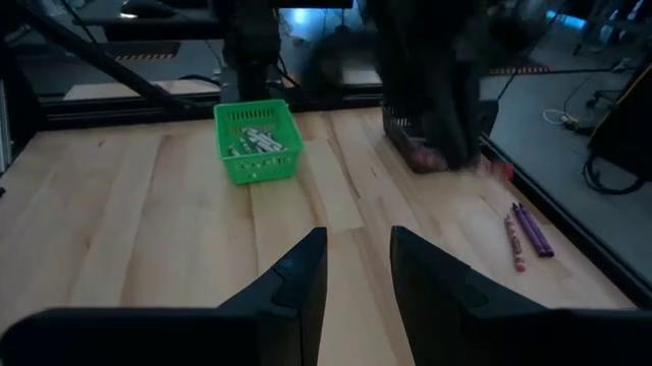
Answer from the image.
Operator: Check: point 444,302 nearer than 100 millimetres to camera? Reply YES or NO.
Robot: YES
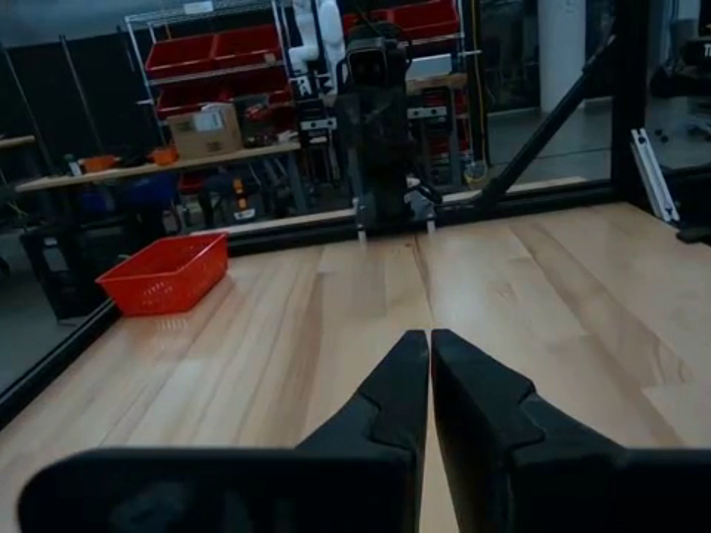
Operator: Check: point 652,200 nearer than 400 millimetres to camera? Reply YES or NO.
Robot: NO
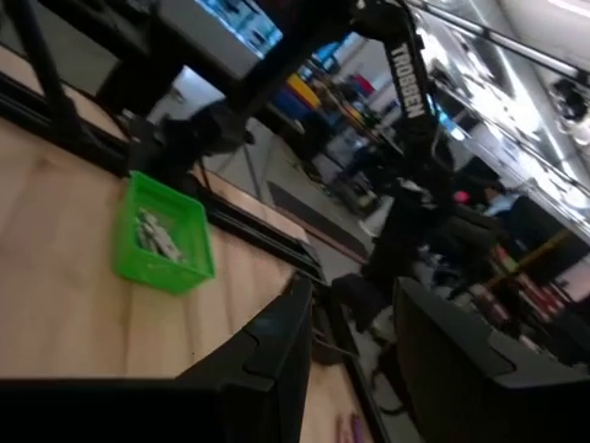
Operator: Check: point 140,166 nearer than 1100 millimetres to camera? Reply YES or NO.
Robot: YES
